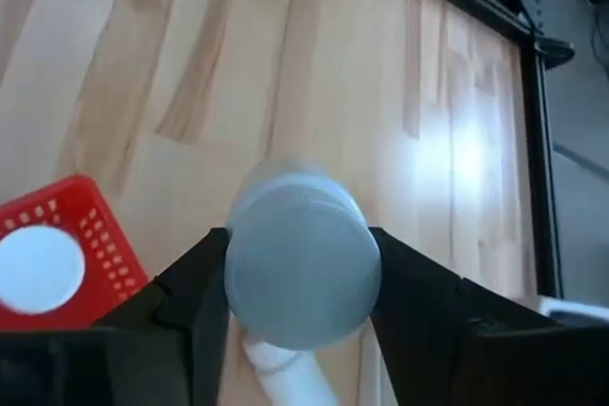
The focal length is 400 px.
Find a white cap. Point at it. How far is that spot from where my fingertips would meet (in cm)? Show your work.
Where the fingertips would meet: at (306, 250), depth ≈ 10.9 cm
White cap: at (36, 265), depth ≈ 17.1 cm
Ahead = object depth − fingertip depth = 17.1 − 10.9 = 6.2 cm
Right of the fingertips ≈ -11.0 cm
Down from the fingertips ≈ 1.7 cm
Total distance = √(ahead² + right² + down²) = √(6.2² + (-11.0)² + 1.7²) = 12.7 cm
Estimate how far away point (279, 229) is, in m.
0.09
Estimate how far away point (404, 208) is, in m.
0.38
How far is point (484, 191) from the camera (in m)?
0.43
